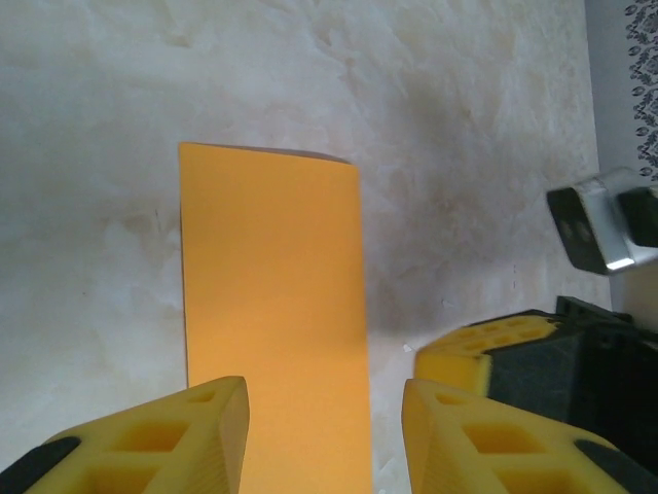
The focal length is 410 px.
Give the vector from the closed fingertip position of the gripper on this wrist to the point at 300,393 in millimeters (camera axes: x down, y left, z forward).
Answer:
(33, 11, 97)

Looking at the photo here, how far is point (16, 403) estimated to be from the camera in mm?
120

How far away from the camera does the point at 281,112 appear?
194 millimetres

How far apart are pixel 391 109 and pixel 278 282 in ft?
0.453

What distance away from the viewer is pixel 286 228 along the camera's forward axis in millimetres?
191

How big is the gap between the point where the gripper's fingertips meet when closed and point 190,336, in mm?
82

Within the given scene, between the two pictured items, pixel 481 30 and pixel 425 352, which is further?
pixel 481 30

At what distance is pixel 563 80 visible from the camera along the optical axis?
0.491 metres

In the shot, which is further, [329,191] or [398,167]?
[398,167]

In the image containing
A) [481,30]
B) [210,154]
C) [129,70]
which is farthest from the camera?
[481,30]

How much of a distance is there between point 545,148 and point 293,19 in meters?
0.342

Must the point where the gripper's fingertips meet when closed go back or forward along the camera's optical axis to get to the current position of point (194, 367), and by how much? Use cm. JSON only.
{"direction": "forward", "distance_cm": 6.3}

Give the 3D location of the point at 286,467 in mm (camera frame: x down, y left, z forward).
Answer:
(99, 16, 183)

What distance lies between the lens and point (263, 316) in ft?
0.590

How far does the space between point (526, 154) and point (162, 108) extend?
1.181 feet

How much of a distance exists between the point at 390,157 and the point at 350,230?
2.37 inches

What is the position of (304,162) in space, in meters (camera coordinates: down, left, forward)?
(-0.044, 0.009, 0.202)

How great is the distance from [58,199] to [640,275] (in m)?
0.227

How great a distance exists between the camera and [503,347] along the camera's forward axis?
165mm

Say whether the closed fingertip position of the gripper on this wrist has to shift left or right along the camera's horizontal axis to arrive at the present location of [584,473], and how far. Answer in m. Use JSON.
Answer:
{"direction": "right", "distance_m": 0.036}

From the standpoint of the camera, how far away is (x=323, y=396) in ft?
0.656

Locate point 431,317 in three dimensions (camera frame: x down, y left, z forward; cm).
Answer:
(4.4, -7.2, 26.8)

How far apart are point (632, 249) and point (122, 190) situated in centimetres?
19.4

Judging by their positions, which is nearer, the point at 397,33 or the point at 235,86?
the point at 235,86

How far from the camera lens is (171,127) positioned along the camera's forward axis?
15.7 cm

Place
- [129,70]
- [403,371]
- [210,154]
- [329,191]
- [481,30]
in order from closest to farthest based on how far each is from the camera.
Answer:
[129,70]
[210,154]
[329,191]
[403,371]
[481,30]

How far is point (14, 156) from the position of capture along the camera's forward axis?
12.3cm
